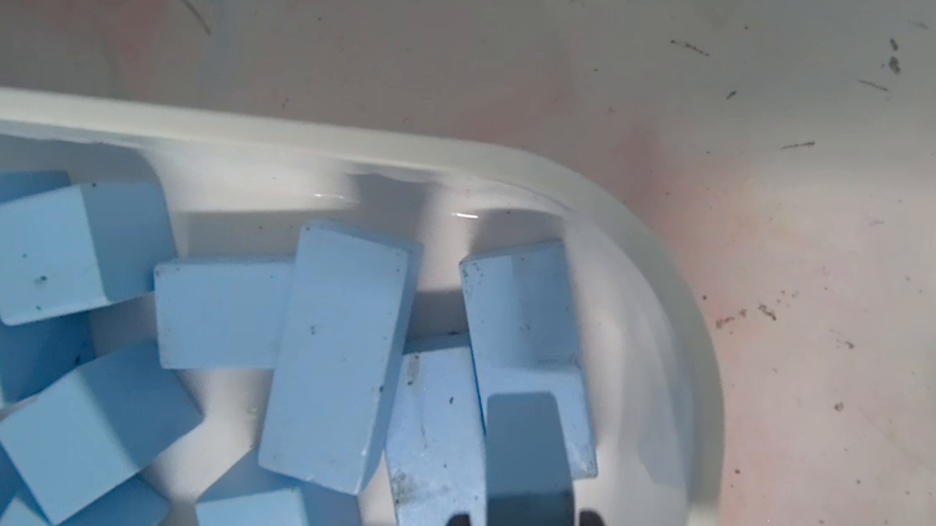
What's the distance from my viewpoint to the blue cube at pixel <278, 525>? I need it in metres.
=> Approximately 0.151 m.
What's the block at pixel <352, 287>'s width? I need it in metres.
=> 0.031 m
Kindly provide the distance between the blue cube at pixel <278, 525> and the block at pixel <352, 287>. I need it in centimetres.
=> The distance is about 6.3 cm.
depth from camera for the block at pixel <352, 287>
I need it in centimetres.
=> About 14.4 cm.
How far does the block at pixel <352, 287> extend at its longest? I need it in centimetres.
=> Maybe 6.3 cm.
